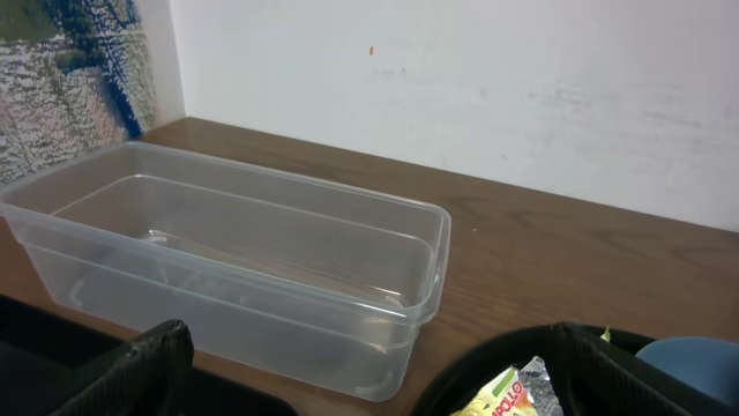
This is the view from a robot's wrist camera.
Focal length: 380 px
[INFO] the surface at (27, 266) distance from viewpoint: 34.7 cm
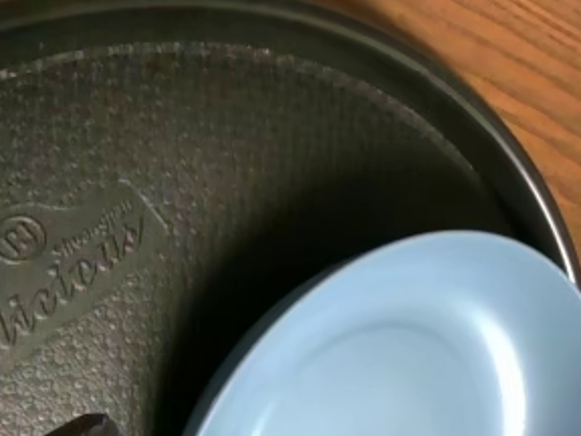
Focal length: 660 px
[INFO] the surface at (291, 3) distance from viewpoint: 23.5 cm
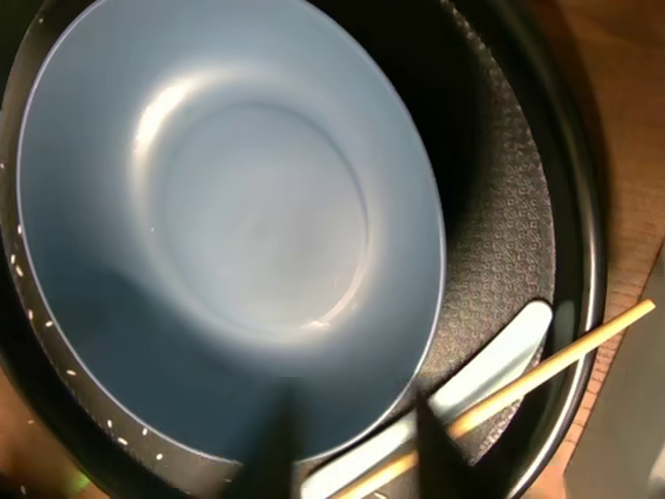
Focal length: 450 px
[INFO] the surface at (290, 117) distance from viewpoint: 20.6 cm
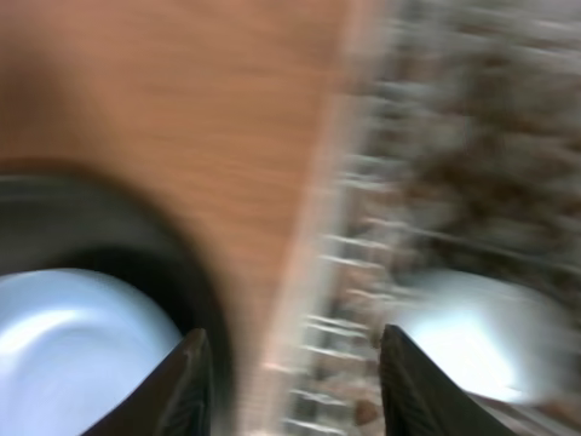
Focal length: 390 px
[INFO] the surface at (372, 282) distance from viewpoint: 29.6 cm
